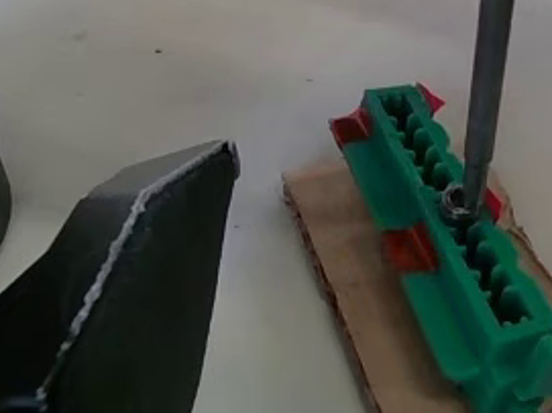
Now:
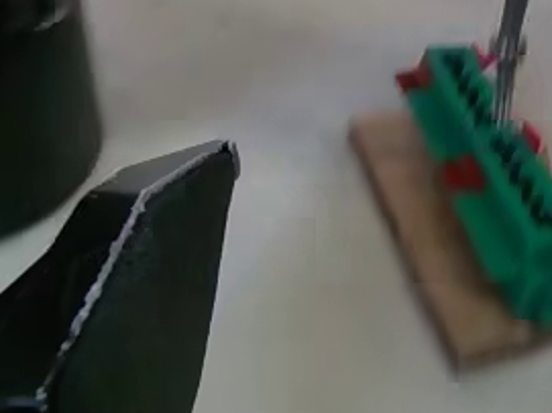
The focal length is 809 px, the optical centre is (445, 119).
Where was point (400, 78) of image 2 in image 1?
[336, 128]
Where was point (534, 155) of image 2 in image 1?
[495, 223]
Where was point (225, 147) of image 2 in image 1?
on the gripper
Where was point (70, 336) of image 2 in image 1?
on the gripper
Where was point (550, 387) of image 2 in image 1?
out of view
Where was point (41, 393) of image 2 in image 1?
on the gripper
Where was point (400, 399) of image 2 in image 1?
out of view
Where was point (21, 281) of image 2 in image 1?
on the gripper
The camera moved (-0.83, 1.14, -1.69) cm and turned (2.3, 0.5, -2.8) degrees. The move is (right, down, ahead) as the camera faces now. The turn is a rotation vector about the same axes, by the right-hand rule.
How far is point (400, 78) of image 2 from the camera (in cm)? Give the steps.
Same point in image 1: (336, 128)
Lens distortion: small
Corrected for the turn = (336, 128) rotated by (-2.3, -0.5, 2.8) degrees = (328, 155)
Shift in y = 155 - 78 = 77 px
Pixels from centre = 155 - 119 = 36 px
Depth = (focal length * move down - pixels from centre * move ahead) / shift = (809 * 1.14 - 36 * (-1.69)) / 77 = (922.26 - (-60.84)) / 77 = 983.1 / 77 = 12.8 cm
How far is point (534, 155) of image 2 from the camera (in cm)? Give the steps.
Same point in image 1: (495, 223)
Lens distortion: small
Corrected for the turn = (495, 223) rotated by (-2.3, -0.5, 2.8) degrees = (482, 258)
Shift in y = 258 - 155 = 103 px
Pixels from centre = 258 - 119 = 139 px
Depth = (focal length * move down - pixels from centre * move ahead) / shift = (809 * 1.14 - 139 * (-1.69)) / 103 = (922.26 - (-234.91)) / 103 = 1157.17 / 103 = 11.2 cm
